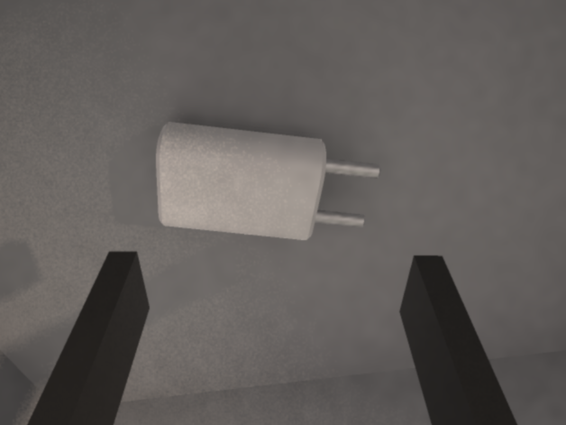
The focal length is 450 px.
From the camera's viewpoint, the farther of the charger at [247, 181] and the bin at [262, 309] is the bin.
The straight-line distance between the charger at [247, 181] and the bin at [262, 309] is 8 cm.
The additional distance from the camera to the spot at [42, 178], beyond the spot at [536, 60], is 2 cm.
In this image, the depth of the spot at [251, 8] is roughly 12 cm.
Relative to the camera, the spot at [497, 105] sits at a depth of 13 cm.
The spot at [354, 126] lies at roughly 14 cm from the camera.
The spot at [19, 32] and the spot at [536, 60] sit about 14 cm from each other.
